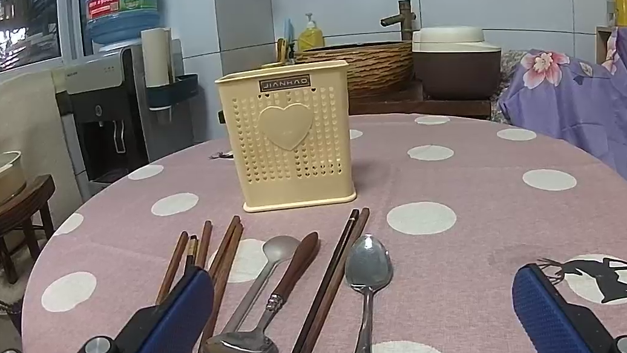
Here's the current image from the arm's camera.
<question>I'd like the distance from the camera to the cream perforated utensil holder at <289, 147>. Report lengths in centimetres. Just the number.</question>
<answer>39.6</answer>
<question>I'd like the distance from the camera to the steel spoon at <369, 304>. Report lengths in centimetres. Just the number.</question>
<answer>25.6</answer>
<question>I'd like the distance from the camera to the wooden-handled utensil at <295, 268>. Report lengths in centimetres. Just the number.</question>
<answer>29.5</answer>
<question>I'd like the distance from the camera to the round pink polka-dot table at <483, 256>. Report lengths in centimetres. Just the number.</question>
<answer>29.9</answer>
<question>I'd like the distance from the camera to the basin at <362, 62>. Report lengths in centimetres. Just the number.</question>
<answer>98.0</answer>
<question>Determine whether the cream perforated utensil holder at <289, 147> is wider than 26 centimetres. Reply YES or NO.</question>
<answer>NO</answer>
